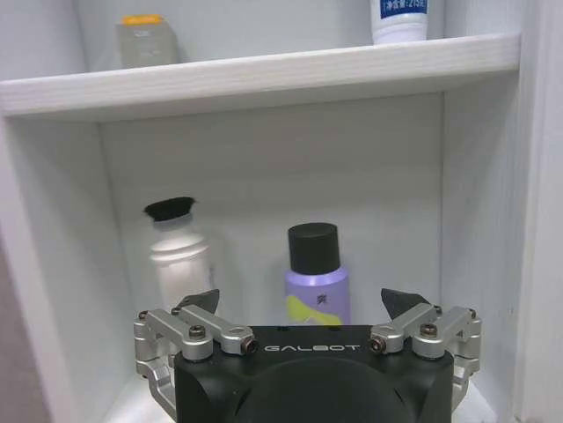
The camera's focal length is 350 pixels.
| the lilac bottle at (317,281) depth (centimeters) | 21.8 |
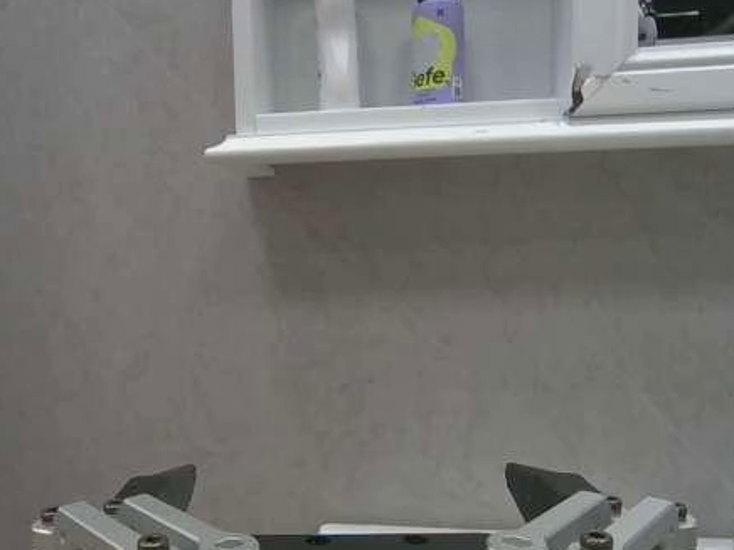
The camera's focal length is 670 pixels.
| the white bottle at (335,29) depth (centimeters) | 57.1 |
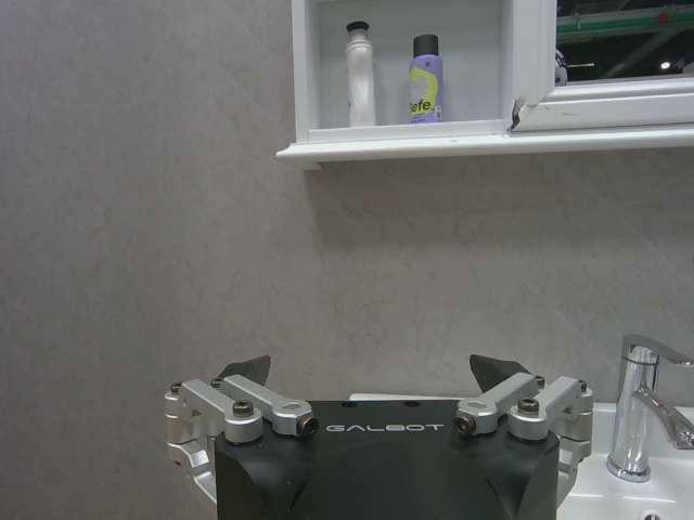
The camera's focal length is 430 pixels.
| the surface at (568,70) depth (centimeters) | 55.7 |
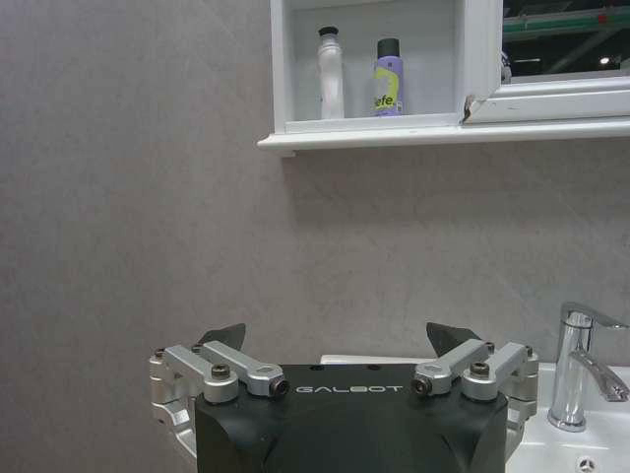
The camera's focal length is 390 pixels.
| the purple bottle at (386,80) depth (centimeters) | 55.4 |
